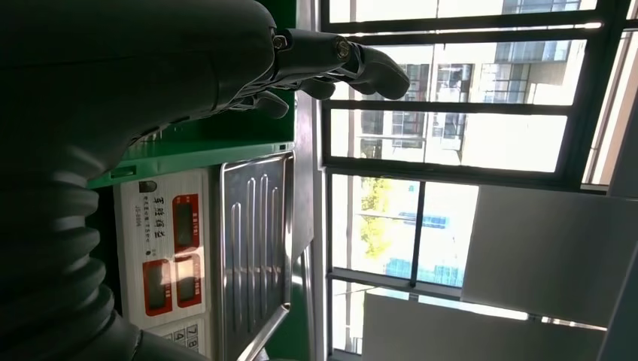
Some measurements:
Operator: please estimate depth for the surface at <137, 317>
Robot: 29.3 centimetres
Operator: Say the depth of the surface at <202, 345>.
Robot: 34.5 centimetres
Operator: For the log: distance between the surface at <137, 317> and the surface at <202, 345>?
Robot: 8.4 centimetres
